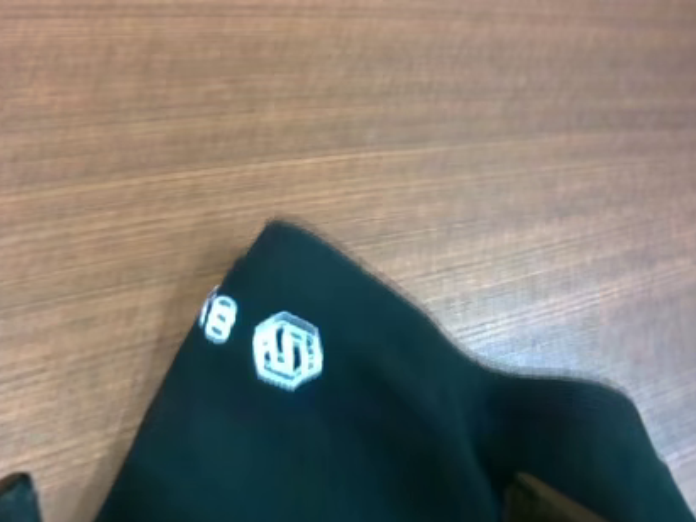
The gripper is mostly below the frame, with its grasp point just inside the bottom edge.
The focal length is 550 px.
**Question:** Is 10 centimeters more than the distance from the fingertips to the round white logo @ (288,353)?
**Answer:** yes

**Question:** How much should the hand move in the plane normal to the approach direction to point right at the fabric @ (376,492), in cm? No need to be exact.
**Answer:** The gripper should go 3 centimeters to the right and 4 centimeters down.

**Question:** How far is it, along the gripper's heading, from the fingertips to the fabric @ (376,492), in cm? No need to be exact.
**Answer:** Close to 4 centimeters.

